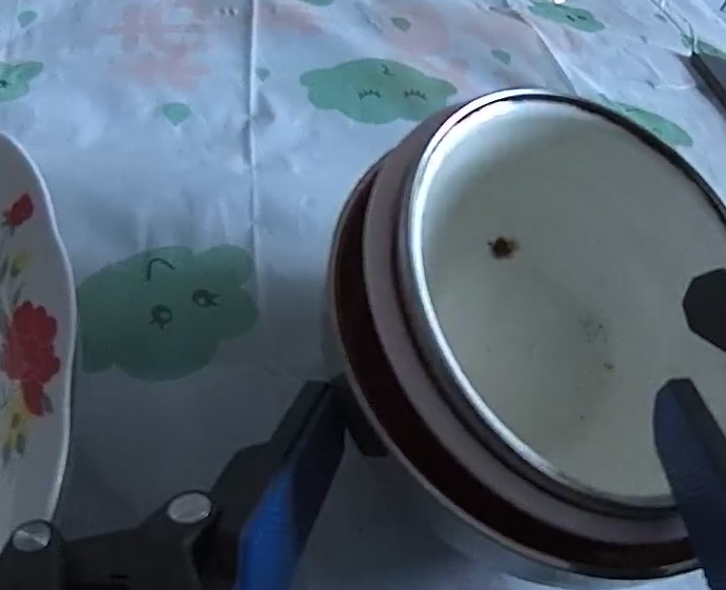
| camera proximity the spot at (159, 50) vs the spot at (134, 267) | The spot at (134, 267). |
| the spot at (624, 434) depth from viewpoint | 14.3 cm. |
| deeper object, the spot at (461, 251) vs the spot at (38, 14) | The spot at (38, 14). |
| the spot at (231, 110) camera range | 22.6 cm. |
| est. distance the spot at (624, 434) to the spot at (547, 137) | 8.4 cm. |
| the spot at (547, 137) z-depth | 14.6 cm. |
